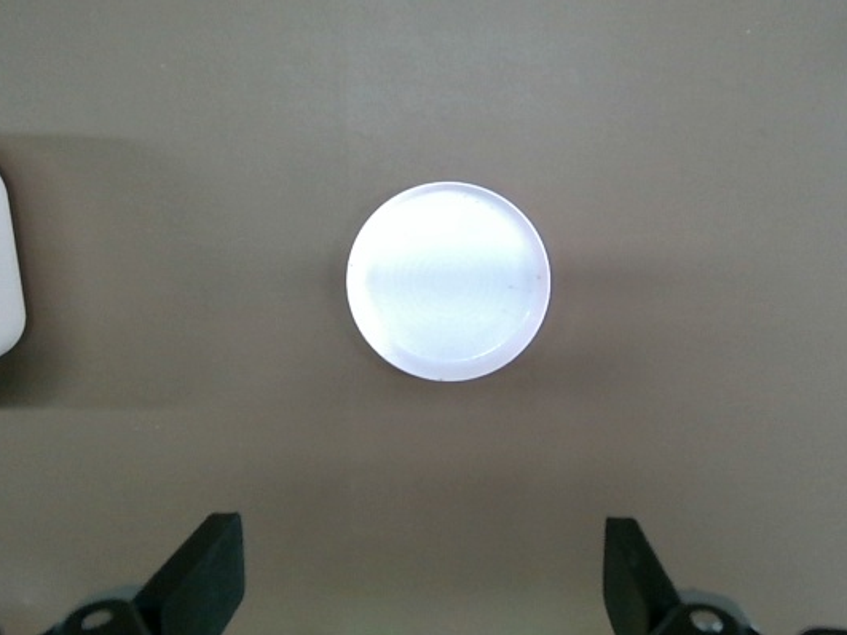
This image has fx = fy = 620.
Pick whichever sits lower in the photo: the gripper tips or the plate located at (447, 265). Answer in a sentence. The gripper tips are lower in the photo.
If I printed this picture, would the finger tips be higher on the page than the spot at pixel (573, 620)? Yes.
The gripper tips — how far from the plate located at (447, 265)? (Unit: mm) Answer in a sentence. The plate located at (447, 265) is located 422 millimeters from the end effector's fingertips.
